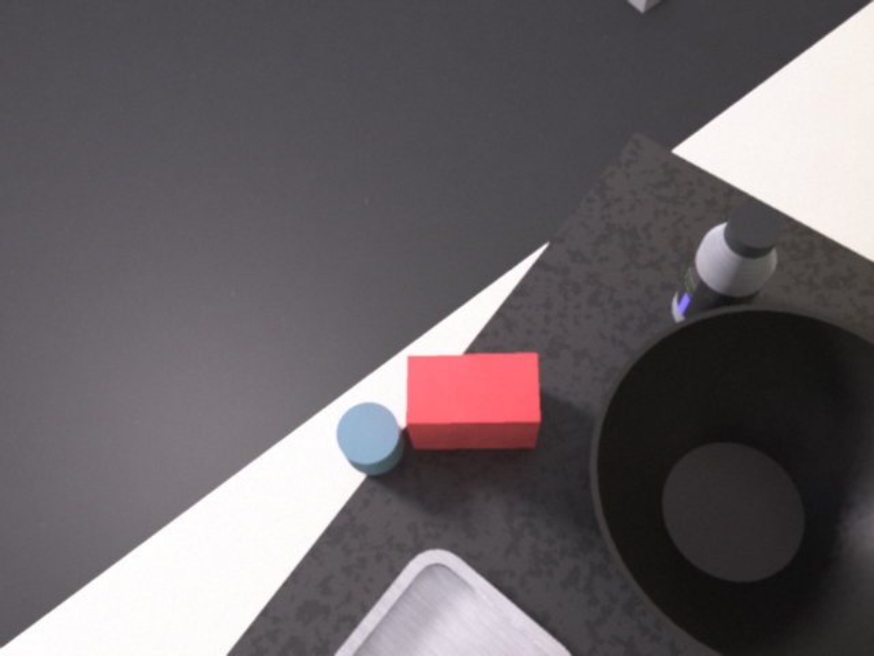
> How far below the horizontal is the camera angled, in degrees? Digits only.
67
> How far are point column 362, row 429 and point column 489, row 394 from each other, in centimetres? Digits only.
8.7
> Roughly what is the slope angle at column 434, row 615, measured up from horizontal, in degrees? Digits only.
0
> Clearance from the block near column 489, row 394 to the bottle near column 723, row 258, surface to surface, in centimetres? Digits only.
11.2
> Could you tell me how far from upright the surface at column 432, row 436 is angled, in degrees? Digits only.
0
